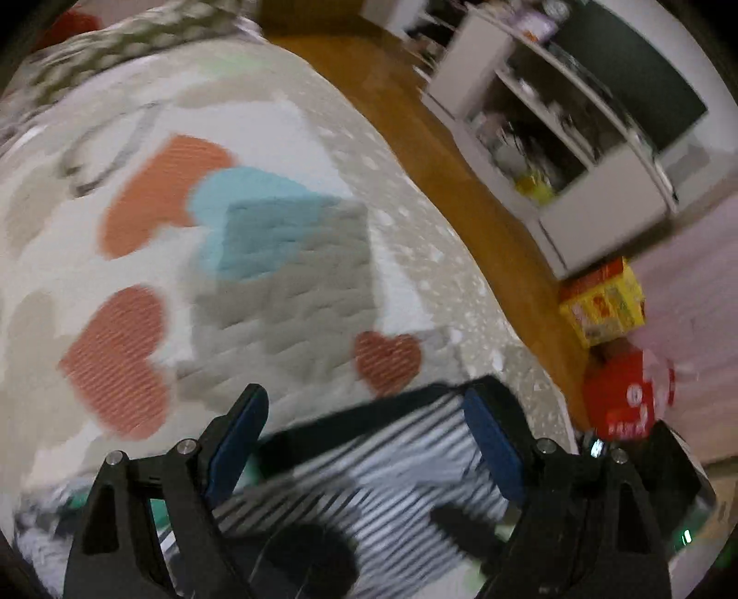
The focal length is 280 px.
> quick check: the surface at (326, 196) or the surface at (322, 476) closer to cam?
surface at (322, 476)
> What is the distance between the camera and the surface at (208, 461)? (in mm) Just the number.
63
> Distance between the surface at (411, 347) and the surface at (322, 476) please
(in mm) Just the number.
96
> In this picture, how far from the camera is the surface at (411, 347)? (in mm) Just the number.
180
